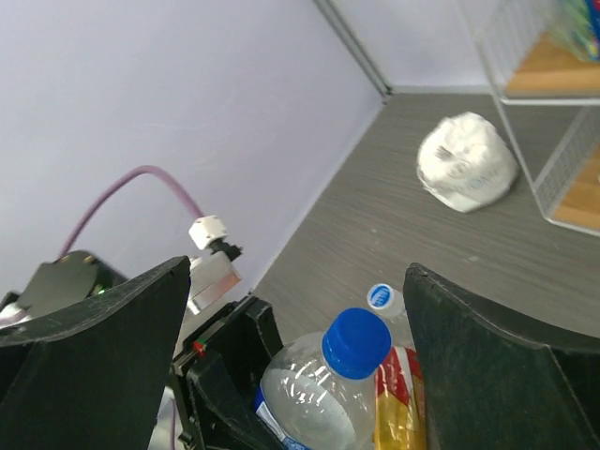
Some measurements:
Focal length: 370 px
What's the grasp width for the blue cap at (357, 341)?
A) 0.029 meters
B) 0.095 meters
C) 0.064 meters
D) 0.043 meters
A) 0.029 meters
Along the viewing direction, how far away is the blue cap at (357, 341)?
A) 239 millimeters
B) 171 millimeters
B) 171 millimeters
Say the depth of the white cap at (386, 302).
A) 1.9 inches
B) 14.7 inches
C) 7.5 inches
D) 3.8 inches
B) 14.7 inches
